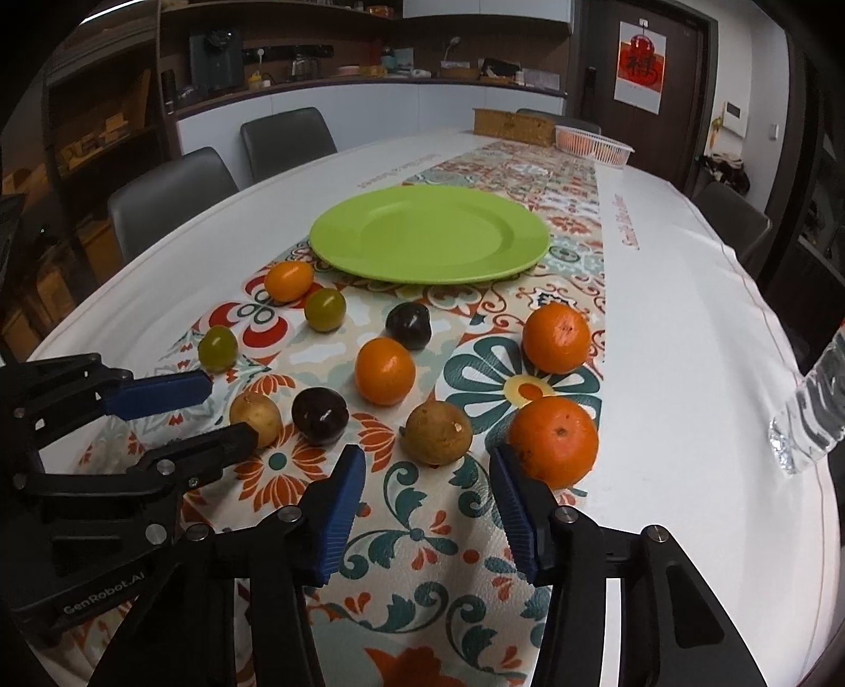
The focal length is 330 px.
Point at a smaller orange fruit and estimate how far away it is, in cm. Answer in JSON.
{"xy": [385, 370], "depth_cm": 15.0}
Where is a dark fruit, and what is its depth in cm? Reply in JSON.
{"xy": [321, 414], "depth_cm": 13.7}
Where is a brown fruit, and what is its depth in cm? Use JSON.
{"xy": [438, 430], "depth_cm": 12.9}
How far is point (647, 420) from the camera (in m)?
0.16
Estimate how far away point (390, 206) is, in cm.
32.5
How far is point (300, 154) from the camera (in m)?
0.92
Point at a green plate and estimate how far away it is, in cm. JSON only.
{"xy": [403, 234], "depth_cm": 28.7}
